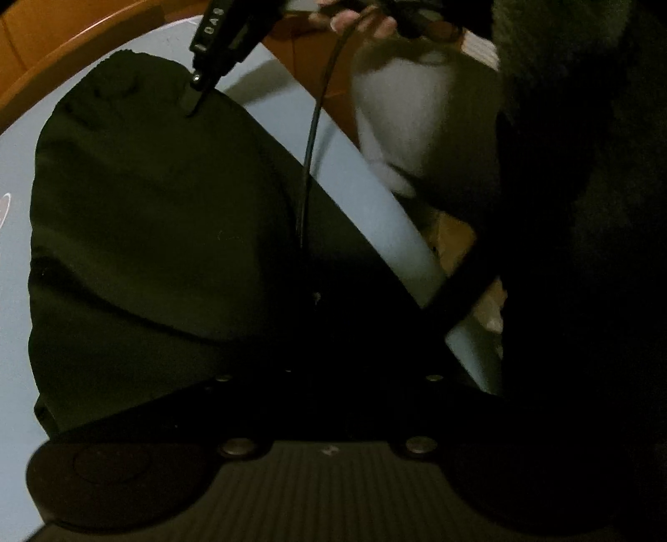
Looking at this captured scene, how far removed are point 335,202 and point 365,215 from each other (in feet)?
0.082

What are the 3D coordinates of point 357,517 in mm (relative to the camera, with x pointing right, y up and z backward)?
(5, -41, -41)

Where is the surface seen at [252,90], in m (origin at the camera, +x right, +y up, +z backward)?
(-0.083, 0.202, -0.276)

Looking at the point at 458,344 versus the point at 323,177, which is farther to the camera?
the point at 323,177

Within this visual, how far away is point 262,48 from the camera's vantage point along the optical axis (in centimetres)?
31.7

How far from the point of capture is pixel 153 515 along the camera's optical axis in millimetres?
35

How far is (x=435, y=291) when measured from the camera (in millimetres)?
209

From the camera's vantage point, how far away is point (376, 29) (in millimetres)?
170

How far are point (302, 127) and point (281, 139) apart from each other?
0.077 feet

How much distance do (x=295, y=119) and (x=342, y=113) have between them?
39.5 centimetres

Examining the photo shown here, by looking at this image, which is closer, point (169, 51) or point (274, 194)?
point (274, 194)

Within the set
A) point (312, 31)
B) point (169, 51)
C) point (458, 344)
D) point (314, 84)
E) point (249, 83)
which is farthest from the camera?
point (314, 84)

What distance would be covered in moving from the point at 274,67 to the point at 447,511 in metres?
0.394

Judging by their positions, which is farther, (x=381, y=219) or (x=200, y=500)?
(x=381, y=219)

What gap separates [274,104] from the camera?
267 millimetres

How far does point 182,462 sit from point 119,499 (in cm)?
1.7

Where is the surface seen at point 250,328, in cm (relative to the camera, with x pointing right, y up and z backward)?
(-4.8, -2.9, -18.2)

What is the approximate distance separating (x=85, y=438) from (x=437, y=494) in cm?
8.0

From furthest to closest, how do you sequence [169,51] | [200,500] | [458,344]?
[169,51]
[458,344]
[200,500]

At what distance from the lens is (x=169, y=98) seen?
0.699 feet

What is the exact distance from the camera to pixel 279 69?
0.293 m

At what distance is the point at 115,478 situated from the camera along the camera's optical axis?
41 millimetres

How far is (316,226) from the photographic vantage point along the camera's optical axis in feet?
0.736
